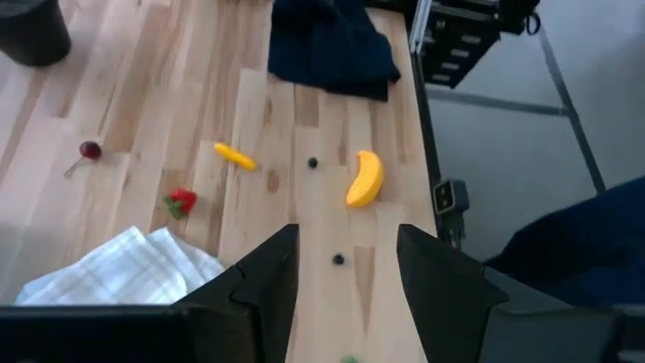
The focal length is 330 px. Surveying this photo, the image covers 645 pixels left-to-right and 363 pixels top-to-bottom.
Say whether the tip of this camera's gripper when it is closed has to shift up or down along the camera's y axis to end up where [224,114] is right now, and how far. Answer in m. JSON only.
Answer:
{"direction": "up", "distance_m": 0.127}

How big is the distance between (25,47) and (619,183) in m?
2.626

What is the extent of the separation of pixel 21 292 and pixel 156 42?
39.5cm

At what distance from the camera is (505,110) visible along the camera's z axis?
6.391ft

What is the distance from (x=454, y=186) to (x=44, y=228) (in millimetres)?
536

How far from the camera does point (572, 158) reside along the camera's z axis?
1.917 metres

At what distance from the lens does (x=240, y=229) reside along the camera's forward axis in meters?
0.441

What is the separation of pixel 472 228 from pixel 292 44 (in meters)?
1.338

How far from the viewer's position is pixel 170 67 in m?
0.516

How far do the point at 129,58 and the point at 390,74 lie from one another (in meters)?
0.421

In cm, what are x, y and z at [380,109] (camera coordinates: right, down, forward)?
(9.8, -13.2, 57.3)

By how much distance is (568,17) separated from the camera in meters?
2.524

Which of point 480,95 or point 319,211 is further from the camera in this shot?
point 480,95

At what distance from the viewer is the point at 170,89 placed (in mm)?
501

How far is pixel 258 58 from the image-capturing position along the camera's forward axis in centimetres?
56.1

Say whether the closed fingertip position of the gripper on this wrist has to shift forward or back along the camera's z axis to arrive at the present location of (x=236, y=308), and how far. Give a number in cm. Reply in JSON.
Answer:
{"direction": "back", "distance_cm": 5.3}

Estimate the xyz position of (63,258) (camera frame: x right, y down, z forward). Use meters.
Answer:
(-0.309, 0.088, 0.382)

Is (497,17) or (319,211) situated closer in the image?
(319,211)

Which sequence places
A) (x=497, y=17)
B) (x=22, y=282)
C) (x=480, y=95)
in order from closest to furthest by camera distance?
(x=22, y=282) → (x=497, y=17) → (x=480, y=95)

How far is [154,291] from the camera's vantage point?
36.9 cm

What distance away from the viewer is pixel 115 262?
36.4 centimetres

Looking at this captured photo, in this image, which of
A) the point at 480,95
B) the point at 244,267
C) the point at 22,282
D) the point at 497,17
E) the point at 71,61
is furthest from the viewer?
the point at 480,95

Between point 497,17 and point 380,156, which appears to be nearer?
point 380,156

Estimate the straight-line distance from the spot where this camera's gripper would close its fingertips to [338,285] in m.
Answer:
0.350

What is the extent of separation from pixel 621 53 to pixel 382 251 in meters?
3.159

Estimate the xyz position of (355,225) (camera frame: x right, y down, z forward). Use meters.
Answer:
(0.045, 0.060, 0.479)

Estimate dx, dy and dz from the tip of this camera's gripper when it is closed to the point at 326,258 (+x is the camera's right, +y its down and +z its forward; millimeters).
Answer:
(-8, 83, 340)
